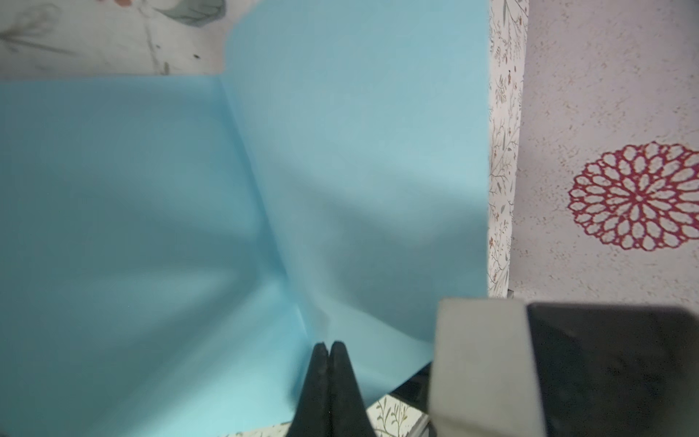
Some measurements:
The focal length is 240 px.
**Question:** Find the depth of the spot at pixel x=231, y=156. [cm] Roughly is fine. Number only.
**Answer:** 10

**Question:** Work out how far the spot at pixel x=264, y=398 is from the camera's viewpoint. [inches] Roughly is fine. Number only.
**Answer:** 5

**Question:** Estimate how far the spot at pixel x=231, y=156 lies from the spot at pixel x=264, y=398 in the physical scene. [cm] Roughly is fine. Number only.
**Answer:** 11

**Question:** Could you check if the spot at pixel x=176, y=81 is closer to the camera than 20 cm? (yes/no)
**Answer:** Yes

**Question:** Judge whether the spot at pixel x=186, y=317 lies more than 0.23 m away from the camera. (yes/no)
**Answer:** No

